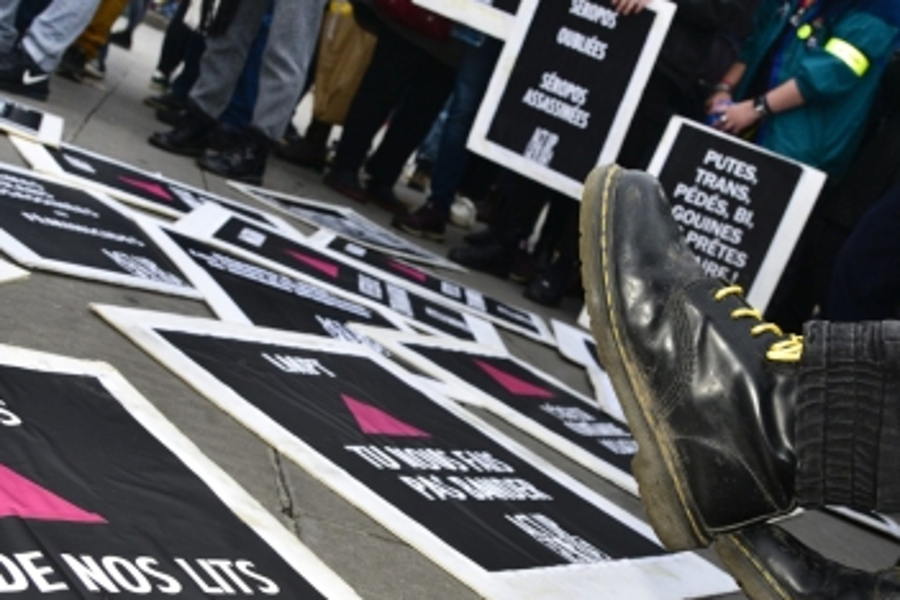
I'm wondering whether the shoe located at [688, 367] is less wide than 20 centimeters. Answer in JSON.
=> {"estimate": true}
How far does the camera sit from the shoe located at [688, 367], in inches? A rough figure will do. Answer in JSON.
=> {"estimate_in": 45}
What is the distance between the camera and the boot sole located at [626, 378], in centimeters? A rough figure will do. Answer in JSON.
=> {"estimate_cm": 118}
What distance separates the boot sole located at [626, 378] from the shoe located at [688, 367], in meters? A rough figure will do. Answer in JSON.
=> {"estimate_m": 0.05}
